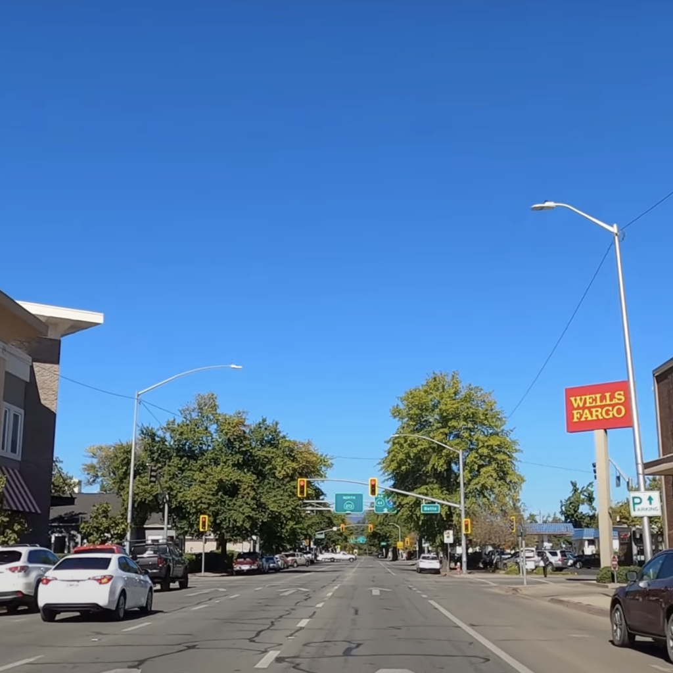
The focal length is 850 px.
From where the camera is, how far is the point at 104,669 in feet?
36.9

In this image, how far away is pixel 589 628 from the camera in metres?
18.3

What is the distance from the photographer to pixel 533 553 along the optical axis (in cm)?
6175

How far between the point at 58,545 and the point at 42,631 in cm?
4683

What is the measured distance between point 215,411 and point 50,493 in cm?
2153

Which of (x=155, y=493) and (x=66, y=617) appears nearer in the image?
(x=66, y=617)

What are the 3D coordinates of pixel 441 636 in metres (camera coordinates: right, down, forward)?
(1.99, 5.69, 16.05)

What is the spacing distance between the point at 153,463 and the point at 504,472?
25.3m

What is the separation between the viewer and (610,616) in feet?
49.2

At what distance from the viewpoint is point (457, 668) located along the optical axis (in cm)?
1177

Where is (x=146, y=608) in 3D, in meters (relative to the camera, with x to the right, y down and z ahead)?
(-4.65, 6.66, 20.73)

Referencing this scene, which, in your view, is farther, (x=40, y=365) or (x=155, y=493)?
(x=155, y=493)

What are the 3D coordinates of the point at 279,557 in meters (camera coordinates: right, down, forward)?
(-4.75, 18.46, 70.62)

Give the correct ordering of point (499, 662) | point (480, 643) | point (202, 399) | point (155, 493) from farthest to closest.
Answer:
point (202, 399), point (155, 493), point (480, 643), point (499, 662)

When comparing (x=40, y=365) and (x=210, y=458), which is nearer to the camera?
(x=40, y=365)

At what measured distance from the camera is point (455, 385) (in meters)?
64.7

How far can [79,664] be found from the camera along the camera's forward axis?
11.8 meters

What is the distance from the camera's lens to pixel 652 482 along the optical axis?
2377 inches

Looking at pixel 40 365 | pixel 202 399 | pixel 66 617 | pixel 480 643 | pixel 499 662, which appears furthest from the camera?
pixel 202 399

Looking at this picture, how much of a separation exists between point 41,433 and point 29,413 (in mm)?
1113

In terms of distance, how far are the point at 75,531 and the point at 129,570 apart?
38.0m

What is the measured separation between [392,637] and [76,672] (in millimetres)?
6656

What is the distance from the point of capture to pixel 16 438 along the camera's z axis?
1485 inches
